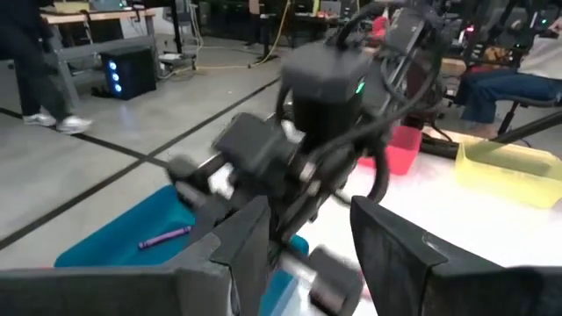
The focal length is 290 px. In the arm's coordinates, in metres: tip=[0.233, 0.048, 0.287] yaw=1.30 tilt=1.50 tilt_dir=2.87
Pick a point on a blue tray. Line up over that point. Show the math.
Blue tray: at (159, 215)
Where the gripper would land: below the picture
Gap right in the picture ~ -0.191 m
Gap up in the picture ~ 0.283 m
Picture right, in the arm's axes = (cos(yaw), sin(yaw)) = (cos(1.30), sin(1.30)) = (0.267, 0.964)
Picture up, in the arm's axes = (-sin(yaw), cos(yaw)) = (-0.964, 0.267)
Move = gap right * picture right + gap up * picture up = -0.191 * (0.267, 0.964) + 0.283 * (-0.964, 0.267) = (-0.324, -0.109) m
Target = tip + move = (0.233, 0.048) + (-0.324, -0.109) = (-0.091, -0.061) m
Length of the move = sqrt((-0.324)**2 + (-0.109)**2) = 0.342 m
Lined up before the move (within 0.02 m)? 0.342 >= 0.02, so no
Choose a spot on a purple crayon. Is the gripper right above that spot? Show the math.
Purple crayon: at (172, 233)
Where the gripper would land: below the picture
Gap right in the picture ~ -0.168 m
Gap up in the picture ~ 0.272 m
Picture right, in the arm's axes = (cos(yaw), sin(yaw)) = (cos(1.30), sin(1.30)) = (0.267, 0.964)
Picture up, in the arm's axes = (-sin(yaw), cos(yaw)) = (-0.964, 0.267)
Move = gap right * picture right + gap up * picture up = -0.168 * (0.267, 0.964) + 0.272 * (-0.964, 0.267) = (-0.307, -0.089) m
Target = tip + move = (0.233, 0.048) + (-0.307, -0.089) = (-0.074, -0.041) m
Length of the move = sqrt((-0.307)**2 + (-0.089)**2) = 0.320 m
Lined up (within 0.02 m)? 0.320 >= 0.02, so no
